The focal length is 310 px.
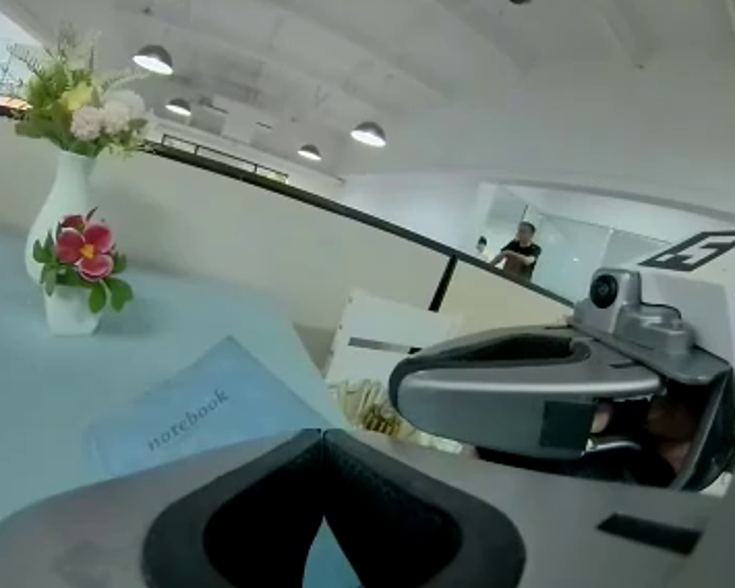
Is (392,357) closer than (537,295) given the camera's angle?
Yes

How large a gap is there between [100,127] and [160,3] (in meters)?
4.870

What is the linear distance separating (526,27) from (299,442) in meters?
4.080

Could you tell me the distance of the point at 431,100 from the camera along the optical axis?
428.6 cm

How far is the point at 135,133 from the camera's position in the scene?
0.992 ft

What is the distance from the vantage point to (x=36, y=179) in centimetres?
40.2

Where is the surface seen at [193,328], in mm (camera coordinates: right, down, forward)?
(-257, 54, 418)

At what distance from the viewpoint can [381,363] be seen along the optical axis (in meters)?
0.766

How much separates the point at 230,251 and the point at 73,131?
43.5 cm

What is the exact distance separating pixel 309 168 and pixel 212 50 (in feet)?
8.213

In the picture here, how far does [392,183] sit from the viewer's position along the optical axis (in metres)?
4.934

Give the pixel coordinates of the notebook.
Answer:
(197, 408)

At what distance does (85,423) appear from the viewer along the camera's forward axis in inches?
7.23

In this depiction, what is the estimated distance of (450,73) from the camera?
366.1 centimetres

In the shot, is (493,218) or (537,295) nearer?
(537,295)

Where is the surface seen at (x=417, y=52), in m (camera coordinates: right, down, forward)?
(0.741, -3.075, 3.417)

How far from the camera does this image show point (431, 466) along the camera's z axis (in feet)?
0.253

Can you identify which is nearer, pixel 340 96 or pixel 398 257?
pixel 398 257
